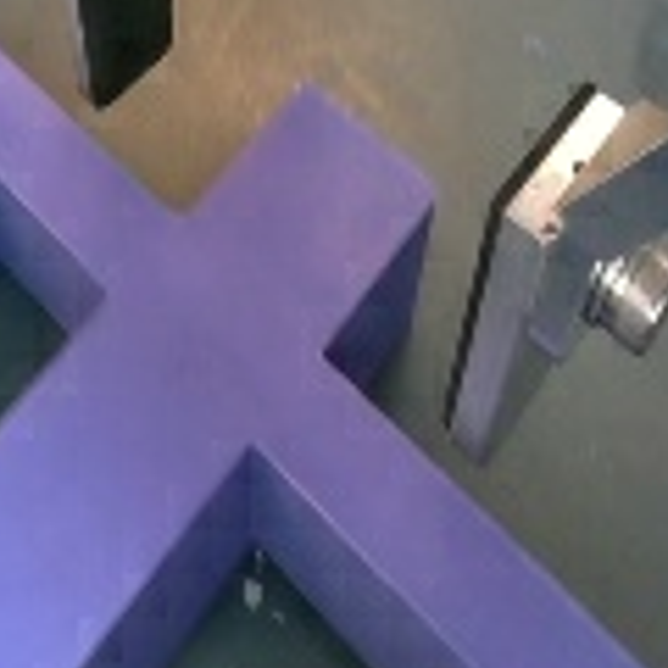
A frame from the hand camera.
1. Quick one: depth of the surface at (303, 8), in cm?
21.2 cm
2. Find the distance between the surface at (169, 231) and the surface at (331, 214). [cm]
2.7 cm
3. Along the viewing direction, how far away is the surface at (431, 503), in cm?
12.8 cm
4. how far away is the surface at (503, 2) from the camera in this shot
[cm]
21.6 cm
5. Going by depth from the camera, is the surface at (331, 214) the nearer one relative to the surface at (398, 130)? Write 1 for yes and 0 for no.
1
6. I want to know how far the surface at (225, 347) is from the camera. [cm]
13.7 cm
7. Estimate the camera's range to the surface at (169, 231). [cm]
14.5 cm
8. For the log: distance between the surface at (398, 130) and the surface at (225, 347), in cm?
7.7 cm
